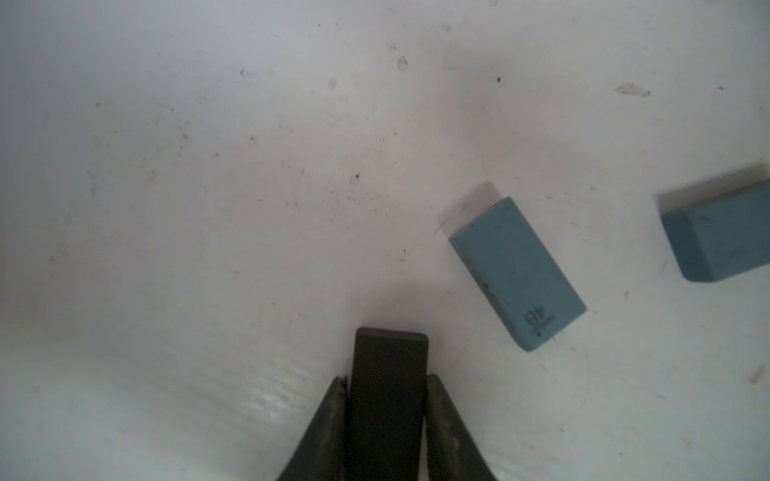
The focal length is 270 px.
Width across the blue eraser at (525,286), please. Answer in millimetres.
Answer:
Approximately 25 millimetres.
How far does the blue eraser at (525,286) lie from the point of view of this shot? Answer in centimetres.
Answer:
About 9 centimetres.
